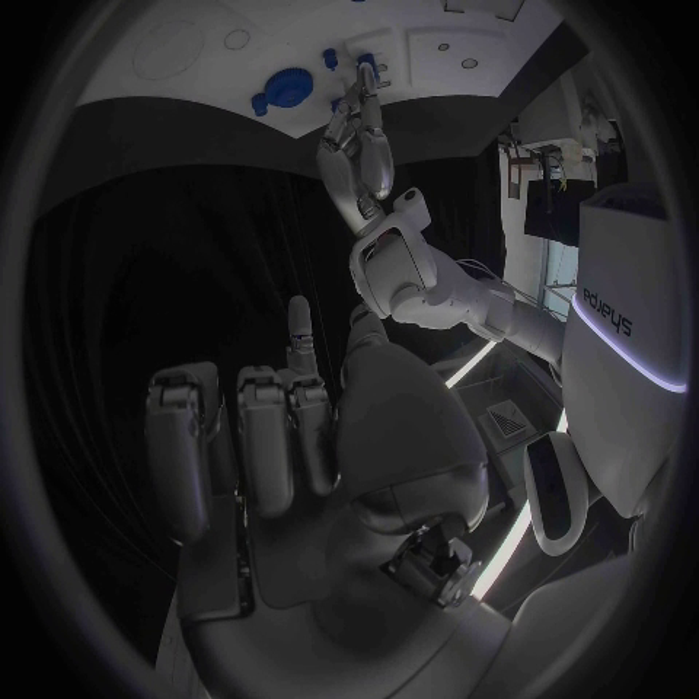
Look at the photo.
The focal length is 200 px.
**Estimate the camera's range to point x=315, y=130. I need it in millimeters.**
Close to 285 millimeters.

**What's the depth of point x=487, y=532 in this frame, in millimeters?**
It's roughly 1544 millimeters from the lens.

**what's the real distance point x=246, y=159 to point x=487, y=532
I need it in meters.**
~3.03 meters

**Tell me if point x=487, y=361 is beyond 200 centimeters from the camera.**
yes

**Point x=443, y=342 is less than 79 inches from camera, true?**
yes

